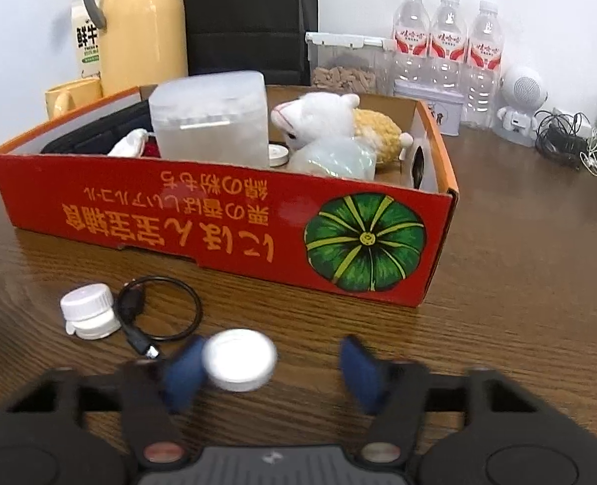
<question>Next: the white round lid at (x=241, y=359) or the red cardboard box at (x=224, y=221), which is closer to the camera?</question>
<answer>white round lid</answer>
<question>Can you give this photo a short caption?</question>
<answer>A red box holding a plush toy and other items sits on a wooden table in front of a gripper.</answer>
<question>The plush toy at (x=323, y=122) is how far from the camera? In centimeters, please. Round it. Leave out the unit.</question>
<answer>25</answer>
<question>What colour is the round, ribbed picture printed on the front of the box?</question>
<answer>It is green with yellow lines.</answer>
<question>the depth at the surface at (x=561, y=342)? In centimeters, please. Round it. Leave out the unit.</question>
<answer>17</answer>
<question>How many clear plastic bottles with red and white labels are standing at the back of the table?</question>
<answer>There are three of them.</answer>
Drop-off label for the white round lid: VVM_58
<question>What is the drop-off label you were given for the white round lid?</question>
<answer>The drop-off label for the white round lid is VVM_58.</answer>
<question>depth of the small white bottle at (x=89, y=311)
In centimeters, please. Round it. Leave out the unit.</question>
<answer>16</answer>
